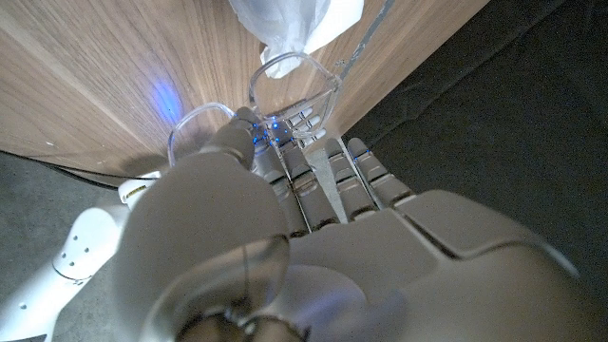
1. distance the crumpled white tissue at pixel (296, 23) and the spot at pixel (89, 37)
No need to be exact. Don't use digits.
Seventeen centimetres.
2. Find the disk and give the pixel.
Disk not found.
3. For this image, determine the depth of the spot at pixel (436, 152). No need to be exact. Don't use digits.
Fifty-eight centimetres.
